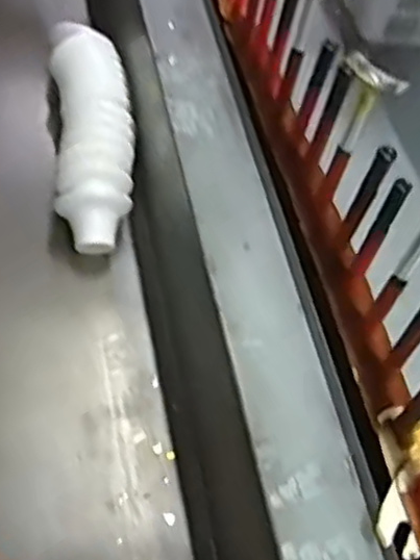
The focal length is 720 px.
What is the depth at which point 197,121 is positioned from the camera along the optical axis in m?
0.89

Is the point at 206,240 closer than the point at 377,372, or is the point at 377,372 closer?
the point at 377,372

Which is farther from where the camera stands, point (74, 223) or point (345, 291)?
point (74, 223)

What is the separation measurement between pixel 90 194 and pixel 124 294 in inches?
5.15

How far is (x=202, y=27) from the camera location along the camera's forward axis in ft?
3.34

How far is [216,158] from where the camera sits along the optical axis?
33.59 inches

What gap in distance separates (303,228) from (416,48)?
1.411 ft

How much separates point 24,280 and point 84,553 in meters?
0.35

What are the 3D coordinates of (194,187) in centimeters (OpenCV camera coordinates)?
(-1.8, -10.1, 81.8)

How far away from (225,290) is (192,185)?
0.16 m

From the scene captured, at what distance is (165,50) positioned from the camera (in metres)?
0.95

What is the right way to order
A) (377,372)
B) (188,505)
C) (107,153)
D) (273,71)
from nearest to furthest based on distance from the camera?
(377,372), (188,505), (273,71), (107,153)

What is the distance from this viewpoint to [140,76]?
3.449ft

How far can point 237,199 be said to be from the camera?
2.656ft

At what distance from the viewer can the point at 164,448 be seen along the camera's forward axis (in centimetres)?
80.0

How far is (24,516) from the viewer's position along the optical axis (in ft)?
2.43

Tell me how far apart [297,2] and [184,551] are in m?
0.59

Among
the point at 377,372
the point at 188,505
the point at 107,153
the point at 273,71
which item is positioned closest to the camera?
the point at 377,372

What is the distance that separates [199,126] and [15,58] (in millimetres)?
783

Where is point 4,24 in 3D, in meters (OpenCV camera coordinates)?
(-0.416, -0.513, 1.505)

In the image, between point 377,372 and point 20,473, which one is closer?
point 377,372

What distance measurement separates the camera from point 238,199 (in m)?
0.81

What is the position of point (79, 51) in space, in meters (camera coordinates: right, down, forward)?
(-0.187, -0.323, 1.062)
